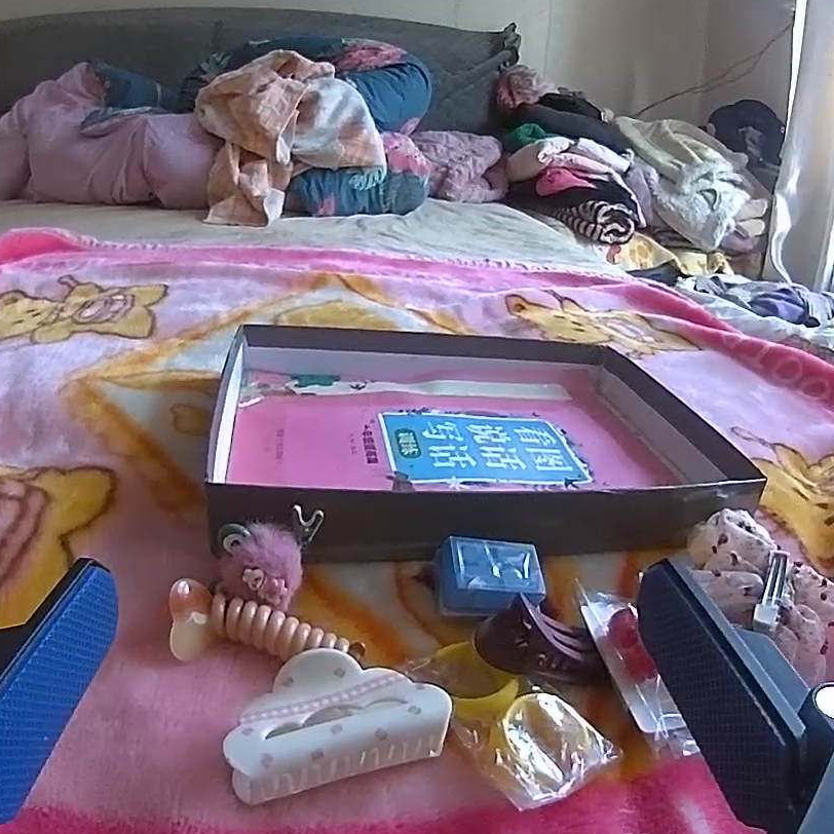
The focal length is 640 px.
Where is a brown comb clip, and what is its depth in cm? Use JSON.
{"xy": [531, 641], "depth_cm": 21.6}
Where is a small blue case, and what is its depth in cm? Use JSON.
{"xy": [488, 578], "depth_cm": 25.2}
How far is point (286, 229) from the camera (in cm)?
114.7
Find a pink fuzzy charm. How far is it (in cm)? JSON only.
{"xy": [263, 569], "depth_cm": 23.8}
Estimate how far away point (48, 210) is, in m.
1.269
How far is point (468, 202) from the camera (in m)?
1.760
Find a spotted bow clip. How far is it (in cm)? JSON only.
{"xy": [775, 589], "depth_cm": 22.1}
